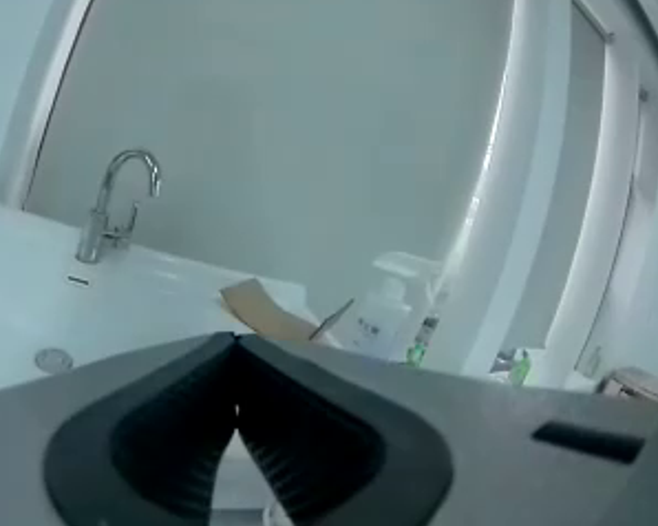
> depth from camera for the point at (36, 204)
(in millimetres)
651 mm
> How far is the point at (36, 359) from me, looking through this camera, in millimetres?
347 mm
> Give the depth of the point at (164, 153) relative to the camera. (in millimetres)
775 mm
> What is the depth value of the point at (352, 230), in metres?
1.145 m
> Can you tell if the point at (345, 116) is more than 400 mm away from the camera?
Yes
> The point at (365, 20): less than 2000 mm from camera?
Yes
